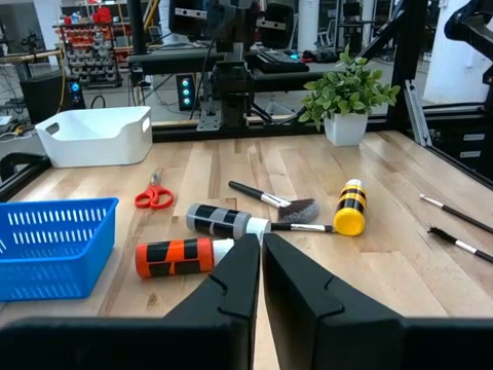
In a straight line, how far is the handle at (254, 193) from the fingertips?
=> The handle at (254, 193) is 373 mm away.
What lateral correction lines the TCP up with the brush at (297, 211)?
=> 72 mm to the right, approximately.
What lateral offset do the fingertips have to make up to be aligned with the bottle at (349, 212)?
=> 124 mm to the right, approximately.
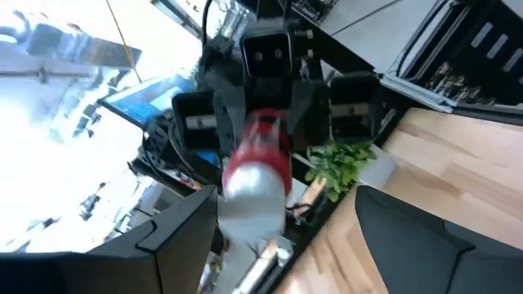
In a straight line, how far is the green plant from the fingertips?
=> The green plant is 341 mm away.
